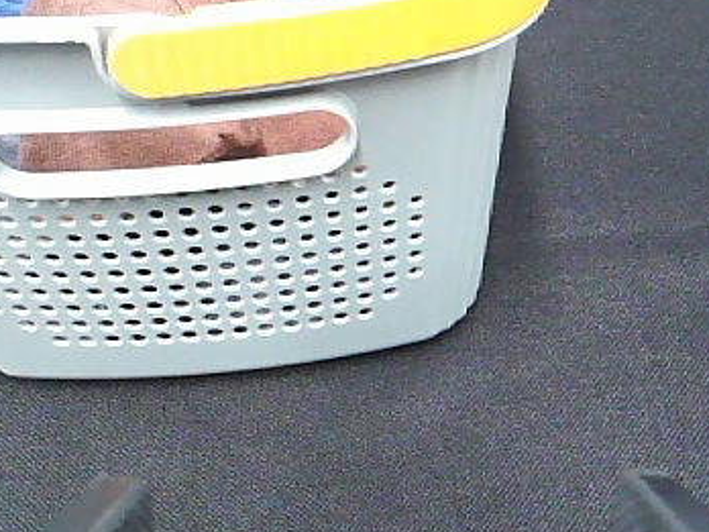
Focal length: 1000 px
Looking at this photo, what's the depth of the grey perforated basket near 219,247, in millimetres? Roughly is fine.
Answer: 368 millimeters
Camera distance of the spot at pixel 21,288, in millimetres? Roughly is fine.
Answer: 378 millimeters
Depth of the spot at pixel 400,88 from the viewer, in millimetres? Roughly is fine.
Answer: 320 millimeters
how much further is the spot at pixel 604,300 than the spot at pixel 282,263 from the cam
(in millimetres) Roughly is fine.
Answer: 73 millimeters
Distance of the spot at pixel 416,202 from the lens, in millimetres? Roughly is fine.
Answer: 366 millimeters
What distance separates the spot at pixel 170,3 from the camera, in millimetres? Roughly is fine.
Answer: 429 millimeters
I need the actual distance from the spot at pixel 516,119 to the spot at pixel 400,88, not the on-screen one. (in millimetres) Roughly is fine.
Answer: 230 millimeters
